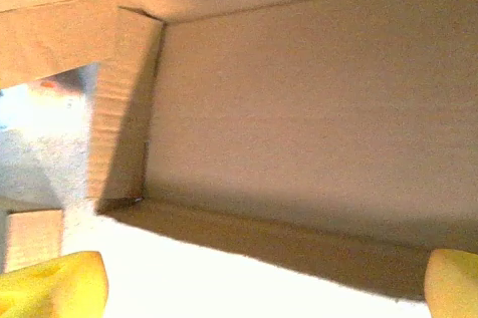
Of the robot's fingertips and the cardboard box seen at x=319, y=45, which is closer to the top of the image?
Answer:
The cardboard box seen at x=319, y=45.
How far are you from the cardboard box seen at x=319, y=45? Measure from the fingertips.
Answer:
About 0.193 meters.
